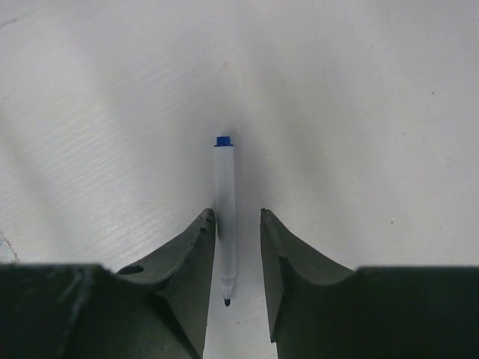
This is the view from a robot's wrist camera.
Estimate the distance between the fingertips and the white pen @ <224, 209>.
About 0.3 in.
